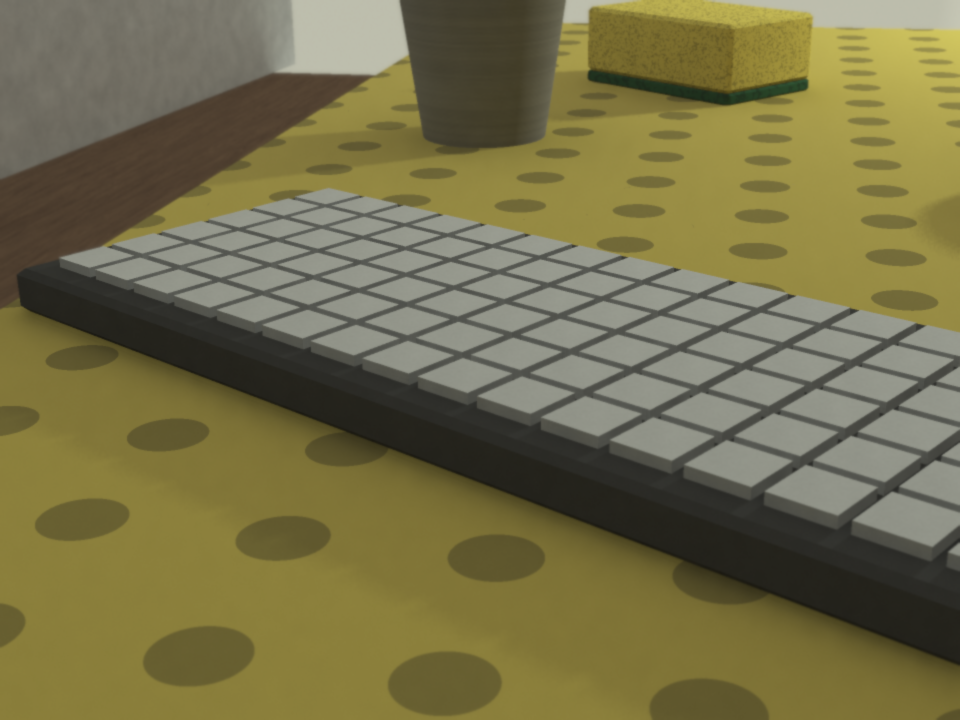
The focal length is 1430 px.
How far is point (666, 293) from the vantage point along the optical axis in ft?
1.303

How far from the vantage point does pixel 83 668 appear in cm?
25.6

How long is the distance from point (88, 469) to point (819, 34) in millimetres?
742

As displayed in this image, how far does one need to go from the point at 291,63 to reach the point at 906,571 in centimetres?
555.4

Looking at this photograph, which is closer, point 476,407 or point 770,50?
point 476,407

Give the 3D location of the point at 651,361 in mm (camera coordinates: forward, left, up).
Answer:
(352, -42, 0)

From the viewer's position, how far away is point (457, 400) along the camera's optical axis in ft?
1.095

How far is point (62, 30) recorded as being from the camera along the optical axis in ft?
13.527

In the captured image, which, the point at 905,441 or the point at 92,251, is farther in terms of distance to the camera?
the point at 92,251

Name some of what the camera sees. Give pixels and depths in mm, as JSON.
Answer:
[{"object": "keyboard", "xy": [575, 387], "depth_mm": 334}]

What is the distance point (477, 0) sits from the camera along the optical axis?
61.5cm

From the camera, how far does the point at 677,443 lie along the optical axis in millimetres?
303

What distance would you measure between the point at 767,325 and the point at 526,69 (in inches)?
11.61

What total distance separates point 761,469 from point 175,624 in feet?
0.393

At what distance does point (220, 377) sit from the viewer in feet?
1.245

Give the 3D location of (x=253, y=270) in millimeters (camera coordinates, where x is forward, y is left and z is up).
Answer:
(424, 67, 27)

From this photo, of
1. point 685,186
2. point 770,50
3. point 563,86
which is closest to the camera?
point 685,186

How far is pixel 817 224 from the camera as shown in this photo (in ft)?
1.716
